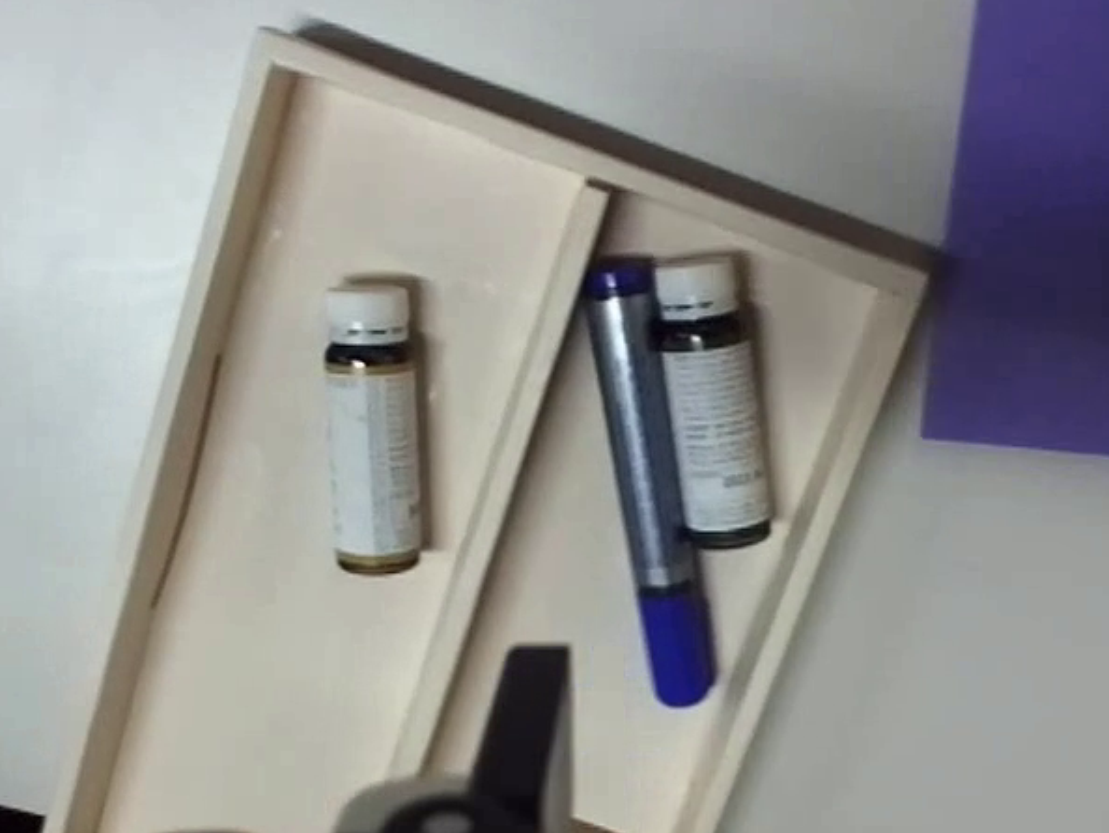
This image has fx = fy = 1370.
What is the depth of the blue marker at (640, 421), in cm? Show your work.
Physical size ~ 13.1 cm
Edge pixels: (614, 258), (687, 706)
Apparent size = sqrt((687 - 614)**2 + (706 - 258)**2) = 454 px
Depth = focal length * physical size / apparent size = 1370 * 13.1 / 454 = 39.5 cm
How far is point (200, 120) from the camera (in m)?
0.370
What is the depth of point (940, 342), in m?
0.387
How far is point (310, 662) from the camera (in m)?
0.412
